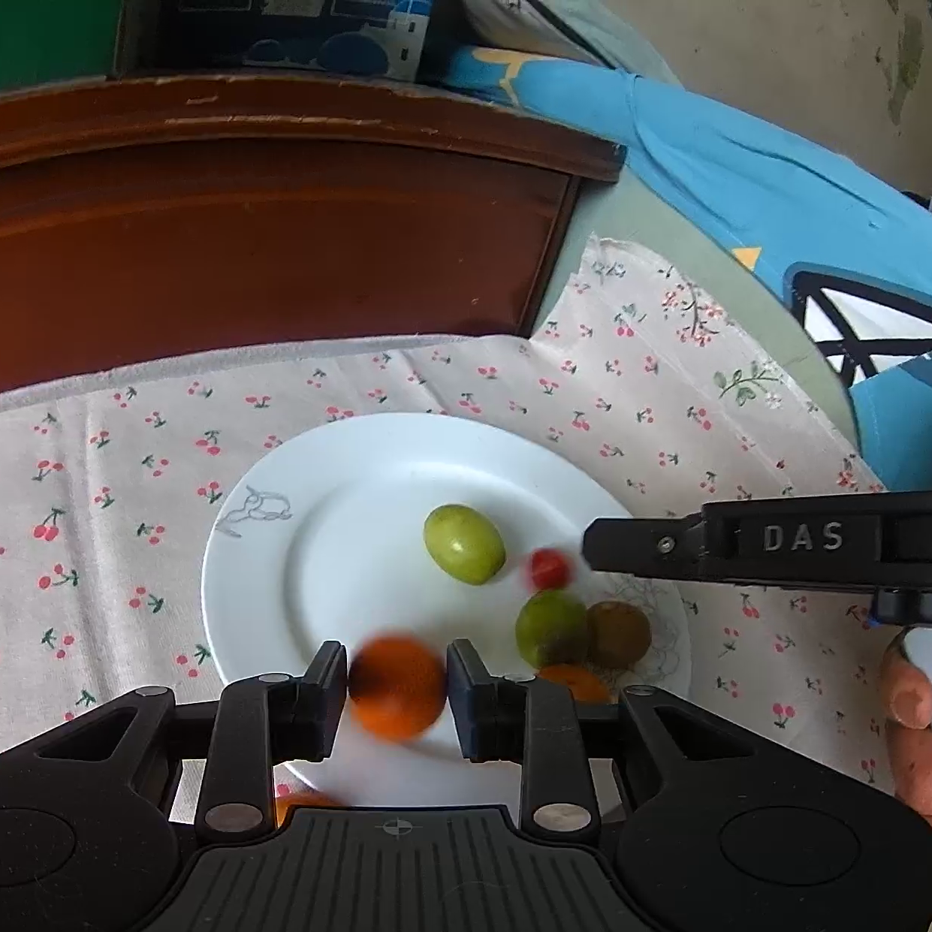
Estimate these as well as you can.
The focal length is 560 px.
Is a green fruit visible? Yes.
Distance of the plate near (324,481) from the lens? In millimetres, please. Around 248 mm.
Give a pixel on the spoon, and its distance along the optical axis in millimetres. I don't see the spoon anywhere in the frame.
